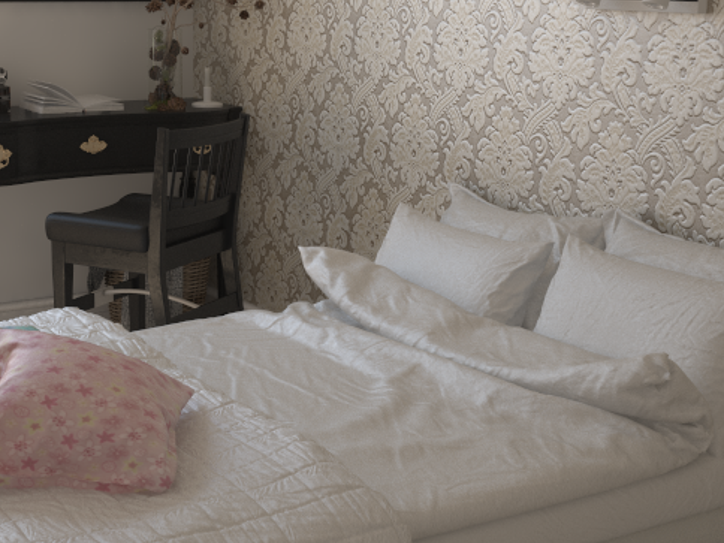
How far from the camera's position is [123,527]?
6.06 ft

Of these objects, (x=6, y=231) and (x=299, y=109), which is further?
(x=6, y=231)

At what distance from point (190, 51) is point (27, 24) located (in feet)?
2.02

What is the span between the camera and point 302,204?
13.6ft

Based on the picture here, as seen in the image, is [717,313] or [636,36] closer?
[717,313]

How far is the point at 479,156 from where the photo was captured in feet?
11.2

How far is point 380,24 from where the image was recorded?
370 cm

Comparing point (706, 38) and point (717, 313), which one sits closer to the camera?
point (717, 313)

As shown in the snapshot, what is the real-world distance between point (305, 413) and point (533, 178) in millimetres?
1108

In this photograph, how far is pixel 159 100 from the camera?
4.31m

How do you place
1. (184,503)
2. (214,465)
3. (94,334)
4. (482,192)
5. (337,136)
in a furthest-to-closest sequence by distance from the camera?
1. (337,136)
2. (482,192)
3. (94,334)
4. (214,465)
5. (184,503)

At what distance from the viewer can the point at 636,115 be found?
2963mm

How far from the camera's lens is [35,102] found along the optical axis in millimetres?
4126

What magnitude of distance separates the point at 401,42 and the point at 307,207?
2.33ft

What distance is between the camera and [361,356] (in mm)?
2708

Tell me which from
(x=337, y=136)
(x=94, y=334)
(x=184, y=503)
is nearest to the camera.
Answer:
(x=184, y=503)

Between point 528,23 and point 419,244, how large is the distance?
0.61m

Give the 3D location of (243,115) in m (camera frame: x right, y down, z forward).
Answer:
(-0.35, -0.46, 3.85)

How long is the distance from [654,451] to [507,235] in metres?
0.90

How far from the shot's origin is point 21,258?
4.41m

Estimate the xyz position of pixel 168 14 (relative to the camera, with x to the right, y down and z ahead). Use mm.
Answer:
(-677, -900, 4547)

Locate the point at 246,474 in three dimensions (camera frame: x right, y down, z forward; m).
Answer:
(-0.18, 0.31, 2.00)

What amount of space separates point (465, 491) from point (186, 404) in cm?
53
